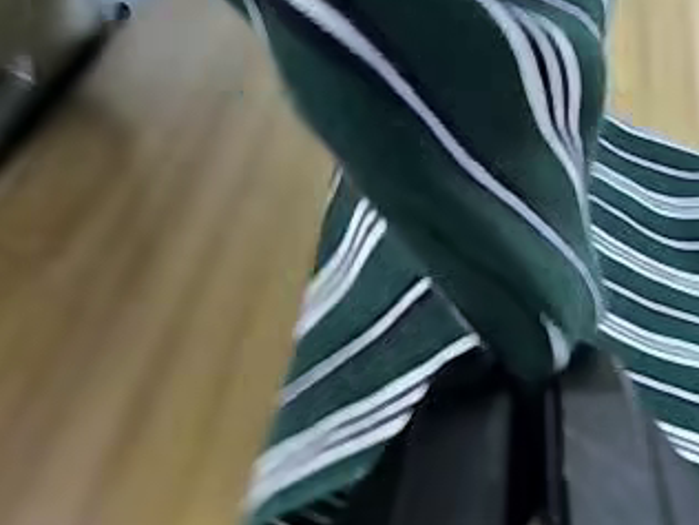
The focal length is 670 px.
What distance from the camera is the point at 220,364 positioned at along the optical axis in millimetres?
181

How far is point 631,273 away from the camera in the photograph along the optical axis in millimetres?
238

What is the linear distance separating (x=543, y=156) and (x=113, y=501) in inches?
4.93

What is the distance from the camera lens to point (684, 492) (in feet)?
0.201

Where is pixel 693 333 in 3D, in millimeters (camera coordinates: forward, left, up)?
(228, -125, -26)

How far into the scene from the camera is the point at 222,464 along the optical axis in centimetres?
16.7

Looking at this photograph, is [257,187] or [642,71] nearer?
[257,187]

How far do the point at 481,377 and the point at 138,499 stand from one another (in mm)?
110

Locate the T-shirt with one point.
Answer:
(456, 23)

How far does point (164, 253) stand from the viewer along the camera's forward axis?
196mm

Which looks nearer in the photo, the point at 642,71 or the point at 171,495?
the point at 171,495

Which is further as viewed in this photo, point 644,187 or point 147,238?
point 644,187

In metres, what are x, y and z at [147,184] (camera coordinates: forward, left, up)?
(0.207, 0.056, 0.022)

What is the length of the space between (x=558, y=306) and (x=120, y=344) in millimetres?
129

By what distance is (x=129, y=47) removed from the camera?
232mm

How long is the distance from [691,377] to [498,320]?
0.170 metres

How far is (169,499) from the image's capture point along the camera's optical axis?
0.524ft

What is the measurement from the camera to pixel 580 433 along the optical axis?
0.219ft
